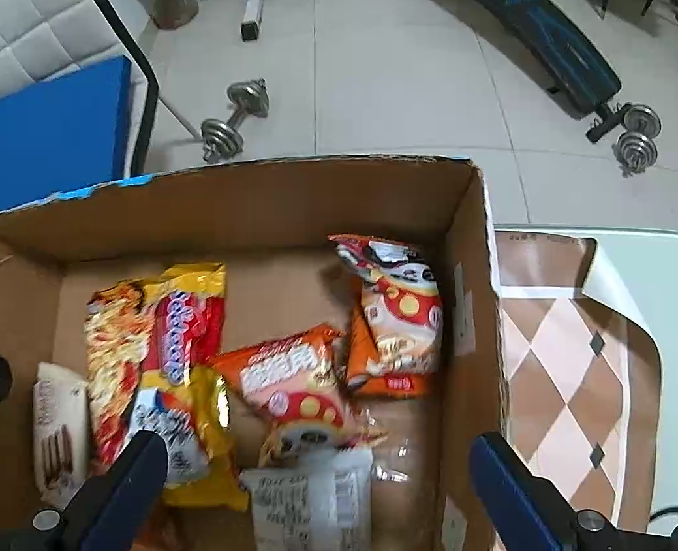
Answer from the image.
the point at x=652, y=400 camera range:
0.225 metres
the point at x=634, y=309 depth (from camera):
0.226 metres
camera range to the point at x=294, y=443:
0.208 metres
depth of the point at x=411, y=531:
0.219 metres
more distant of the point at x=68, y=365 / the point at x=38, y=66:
The point at x=38, y=66
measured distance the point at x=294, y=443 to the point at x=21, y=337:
0.235 metres
